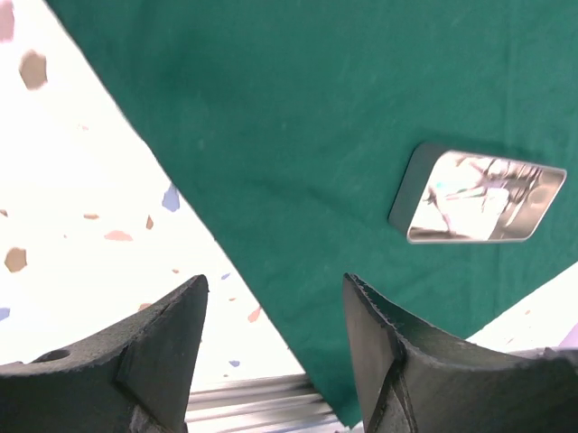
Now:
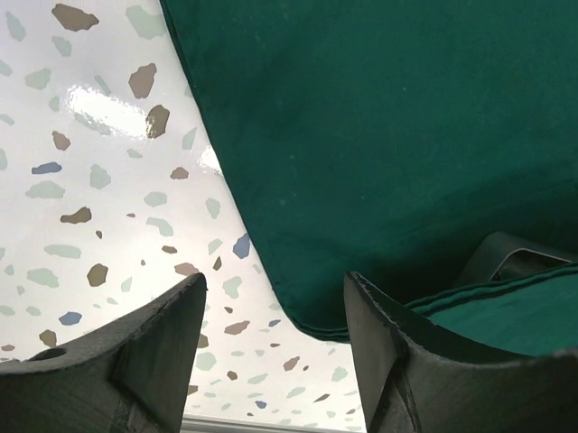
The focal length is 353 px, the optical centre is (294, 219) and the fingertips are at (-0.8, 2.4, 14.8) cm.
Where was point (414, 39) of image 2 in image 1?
out of view
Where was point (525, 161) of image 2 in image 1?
[436, 64]
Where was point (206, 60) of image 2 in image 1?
out of view
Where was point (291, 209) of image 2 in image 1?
[212, 150]
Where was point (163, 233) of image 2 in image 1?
[79, 198]
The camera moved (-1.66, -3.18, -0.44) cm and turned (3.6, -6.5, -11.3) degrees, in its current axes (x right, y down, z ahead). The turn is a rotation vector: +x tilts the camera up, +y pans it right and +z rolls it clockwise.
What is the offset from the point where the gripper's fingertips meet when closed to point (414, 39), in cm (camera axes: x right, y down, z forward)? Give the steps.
Match in image 1: out of view, so can't triangulate
Estimated depth ≈ 21.0 cm
Right of the camera ≈ 7.2 cm
Down from the camera ≈ -10.9 cm
Offset = (right, down, depth) - fingertips = (7.2, -10.9, 21.0) - (-0.8, 2.4, 14.8) = (8.0, -13.3, 6.2) cm
Is that point where the fingertips would close? no
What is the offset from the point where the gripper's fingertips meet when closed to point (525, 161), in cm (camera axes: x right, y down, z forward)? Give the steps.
Match in image 1: (436, 64)
Lens distortion: small
Without the rotation = (436, 64) rotated by (-3.6, 6.5, 11.3) degrees = (508, 117)
Parallax in y = 117 - 161 = -44 px
Pixels from centre = 117 - 219 = -102 px
Depth = (focal length · move down - pixels from centre · move ahead) / parallax = (353 · (-3.18) - (-102) · (-0.44)) / (-44) = (-1122.54 - 44.88) / (-44) = -1167.42 / (-44) = 26.5 cm
Right of the camera ≈ 17.6 cm
Down from the camera ≈ -4.4 cm
Offset = (right, down, depth) - fingertips = (17.6, -4.4, 26.5) - (-0.8, 2.4, 14.8) = (18.4, -6.8, 11.7) cm
Is that point where the fingertips would close? no
